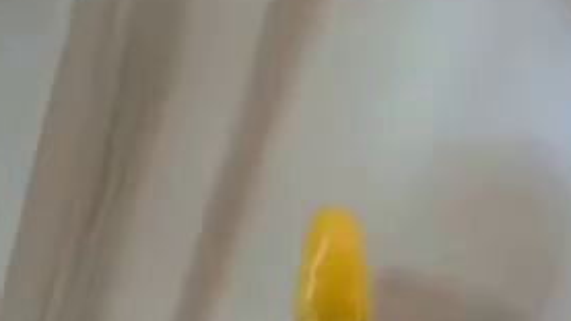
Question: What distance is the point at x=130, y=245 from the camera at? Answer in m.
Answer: 0.16

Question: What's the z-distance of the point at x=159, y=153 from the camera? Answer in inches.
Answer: 6

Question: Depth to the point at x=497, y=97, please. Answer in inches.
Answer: 6

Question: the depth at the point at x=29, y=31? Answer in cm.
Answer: 16

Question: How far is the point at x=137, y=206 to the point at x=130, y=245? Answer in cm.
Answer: 1

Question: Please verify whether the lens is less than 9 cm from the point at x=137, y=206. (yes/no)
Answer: no

